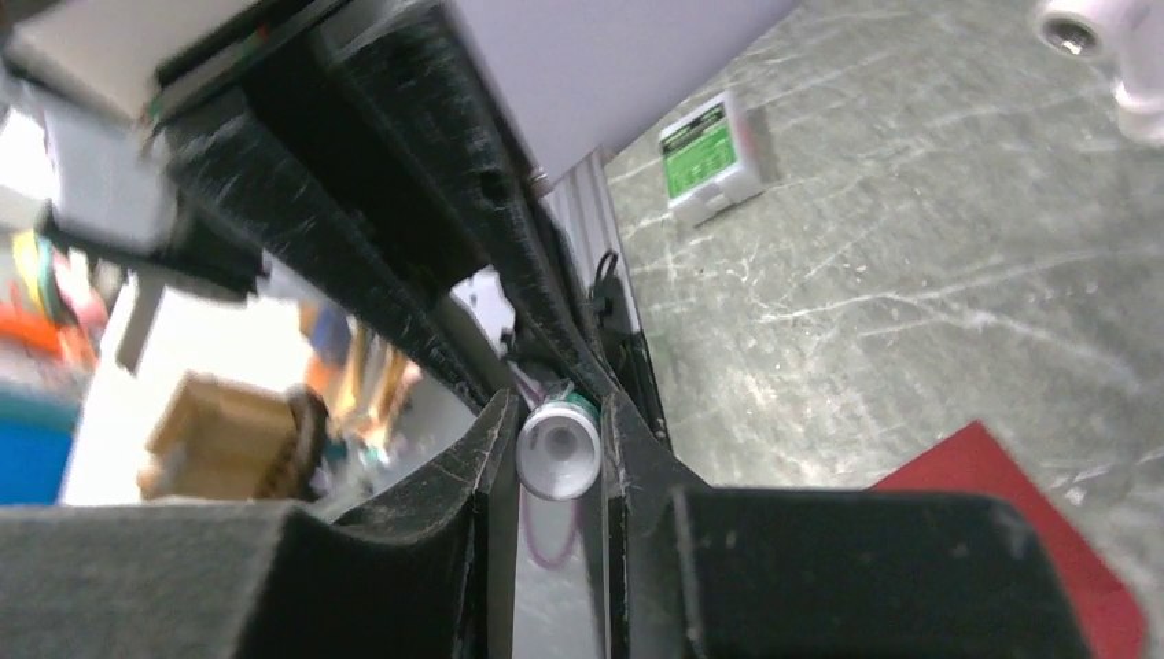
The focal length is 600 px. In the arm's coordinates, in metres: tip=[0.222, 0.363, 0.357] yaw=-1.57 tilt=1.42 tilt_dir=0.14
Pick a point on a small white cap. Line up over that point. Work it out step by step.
Small white cap: pixel (559, 445)
Going straight down, the gripper lands at: (569, 401)
Gap right in the image ≈ 0.008 m
Gap up in the image ≈ -0.016 m
Image right, in the arm's axes = (cos(yaw), sin(yaw)) = (cos(-1.57), sin(-1.57)) = (0.001, -1.000)
Image up, in the arm's axes = (-sin(yaw), cos(yaw)) = (1.000, 0.001)
Move = gap right × image right + gap up × image up = 0.008 × (0.001, -1.000) + (-0.016) × (1.000, 0.001) = (-0.016, -0.008) m
New position = tip + move = (0.222, 0.363) + (-0.016, -0.008) = (0.206, 0.355) m
Length of the move = √((-0.016)² + (-0.008)²) = 0.018 m
Lined up to begin with (within 0.02 m)? 0.018 < 0.02, so yes
